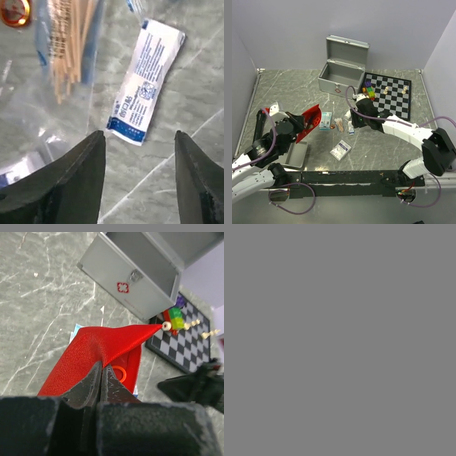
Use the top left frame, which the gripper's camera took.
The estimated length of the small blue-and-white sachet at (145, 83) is eighty-three millimetres.
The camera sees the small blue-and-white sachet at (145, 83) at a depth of two hundred nineteen millimetres.
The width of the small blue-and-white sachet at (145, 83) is twenty-seven millimetres.
